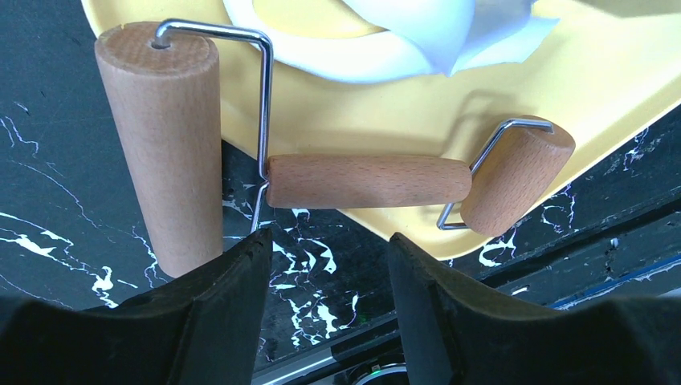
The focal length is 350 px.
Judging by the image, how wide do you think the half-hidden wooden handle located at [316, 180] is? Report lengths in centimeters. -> 2.2 centimeters
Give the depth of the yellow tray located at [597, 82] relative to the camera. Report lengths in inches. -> 6.4 inches
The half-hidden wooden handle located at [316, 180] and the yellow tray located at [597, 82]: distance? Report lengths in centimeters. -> 14.4 centimeters
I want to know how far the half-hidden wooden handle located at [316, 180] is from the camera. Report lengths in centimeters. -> 13.6 centimeters
